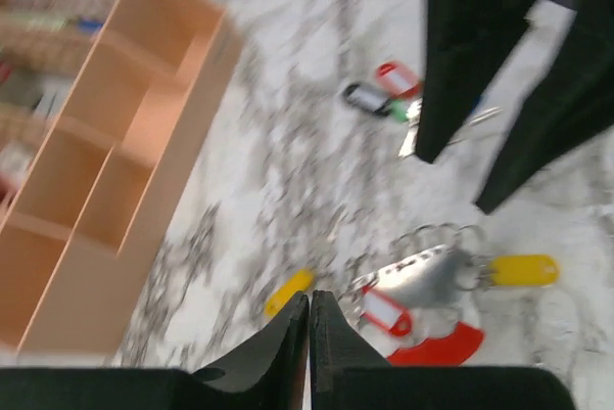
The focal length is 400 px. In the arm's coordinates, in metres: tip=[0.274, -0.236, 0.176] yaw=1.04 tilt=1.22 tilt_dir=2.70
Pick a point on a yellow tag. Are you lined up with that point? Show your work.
Yellow tag: pixel (521, 270)
Going straight down, the gripper lands at: (367, 344)
Error right in the image ≈ 0.113 m
Error up in the image ≈ 0.049 m
Image right, in the arm's axes = (cos(yaw), sin(yaw)) = (cos(1.04), sin(1.04)) = (0.506, 0.862)
Image up, in the arm's axes = (-sin(yaw), cos(yaw)) = (-0.862, 0.506)
Move = error right * image right + error up * image up = 0.113 * (0.506, 0.862) + 0.049 * (-0.862, 0.506) = (0.015, 0.122) m
Target = tip + move = (0.274, -0.236) + (0.015, 0.122) = (0.289, -0.114) m
Distance to move = sqrt(0.015^2 + 0.122^2) = 0.123 m
Lined up (within 0.02 m)? 0.123 >= 0.02, so no
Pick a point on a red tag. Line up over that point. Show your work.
Red tag: pixel (393, 76)
Going straight down, the gripper lands at: (367, 344)
Error right in the image ≈ 0.033 m
Error up in the image ≈ 0.227 m
Image right, in the arm's axes = (cos(yaw), sin(yaw)) = (cos(1.04), sin(1.04)) = (0.506, 0.862)
Image up, in the arm's axes = (-sin(yaw), cos(yaw)) = (-0.862, 0.506)
Move = error right * image right + error up * image up = 0.033 * (0.506, 0.862) + 0.227 * (-0.862, 0.506) = (-0.179, 0.143) m
Target = tip + move = (0.274, -0.236) + (-0.179, 0.143) = (0.095, -0.093) m
Distance to move = sqrt((-0.179)^2 + 0.143^2) = 0.229 m
Lined up before the move (within 0.02 m)? 0.229 >= 0.02, so no
